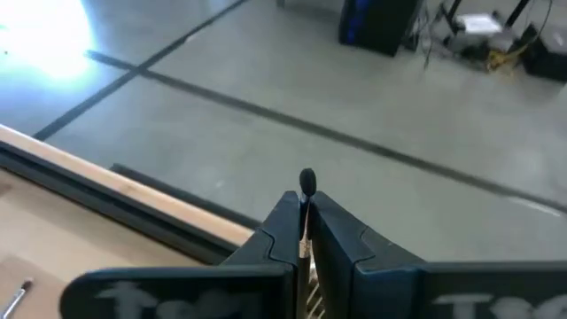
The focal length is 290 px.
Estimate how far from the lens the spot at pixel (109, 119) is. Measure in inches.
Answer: 59.4 in
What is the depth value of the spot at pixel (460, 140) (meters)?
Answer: 1.655 m
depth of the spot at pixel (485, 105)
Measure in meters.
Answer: 1.908 m
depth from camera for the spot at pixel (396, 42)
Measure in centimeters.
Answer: 214.3 cm
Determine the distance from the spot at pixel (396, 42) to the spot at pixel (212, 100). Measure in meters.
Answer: 1.447 m
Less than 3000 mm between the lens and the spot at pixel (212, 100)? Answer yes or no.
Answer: Yes
